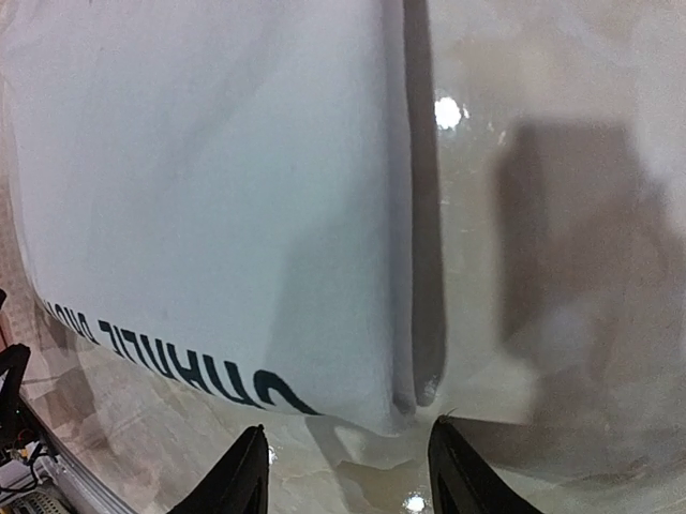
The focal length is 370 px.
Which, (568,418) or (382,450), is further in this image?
(382,450)

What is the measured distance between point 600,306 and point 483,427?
0.147 feet

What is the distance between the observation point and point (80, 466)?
0.32 m

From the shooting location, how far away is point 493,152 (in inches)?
2.84

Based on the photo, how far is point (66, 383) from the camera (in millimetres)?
233

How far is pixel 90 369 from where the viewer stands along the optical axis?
0.635ft

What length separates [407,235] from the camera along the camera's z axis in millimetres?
79

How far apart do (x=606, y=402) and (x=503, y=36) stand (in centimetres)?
9.1

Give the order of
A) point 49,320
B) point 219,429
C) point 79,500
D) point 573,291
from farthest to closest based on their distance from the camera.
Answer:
1. point 79,500
2. point 49,320
3. point 219,429
4. point 573,291

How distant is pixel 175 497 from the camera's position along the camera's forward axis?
0.19m

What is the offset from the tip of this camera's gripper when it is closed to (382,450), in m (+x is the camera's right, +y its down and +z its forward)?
(0.011, 0.008, 0.010)

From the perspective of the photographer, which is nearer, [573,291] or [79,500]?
[573,291]

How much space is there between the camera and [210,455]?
149mm

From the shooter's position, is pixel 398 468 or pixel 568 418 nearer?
pixel 568 418

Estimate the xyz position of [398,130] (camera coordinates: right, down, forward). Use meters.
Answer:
(0.011, -0.026, 0.073)

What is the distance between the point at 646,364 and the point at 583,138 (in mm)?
56

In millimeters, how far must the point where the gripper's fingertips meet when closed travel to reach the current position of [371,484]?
32

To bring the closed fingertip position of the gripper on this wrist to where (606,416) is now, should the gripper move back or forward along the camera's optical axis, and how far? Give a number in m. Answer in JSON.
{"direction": "back", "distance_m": 0.022}

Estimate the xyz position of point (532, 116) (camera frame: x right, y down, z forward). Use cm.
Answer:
(4.0, -3.0, 6.7)

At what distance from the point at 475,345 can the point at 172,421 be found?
15.1cm

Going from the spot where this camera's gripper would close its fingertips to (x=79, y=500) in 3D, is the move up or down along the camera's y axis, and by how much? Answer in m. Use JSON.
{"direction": "down", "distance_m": 0.382}

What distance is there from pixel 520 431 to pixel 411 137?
0.08m

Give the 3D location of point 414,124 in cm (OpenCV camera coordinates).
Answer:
(1.6, -3.0, 7.8)

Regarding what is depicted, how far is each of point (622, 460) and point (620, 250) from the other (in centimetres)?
6.2

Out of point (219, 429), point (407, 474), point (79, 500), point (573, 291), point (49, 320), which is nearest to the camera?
point (573, 291)

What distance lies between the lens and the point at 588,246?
0.221 feet

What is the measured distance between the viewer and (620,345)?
2.66 inches
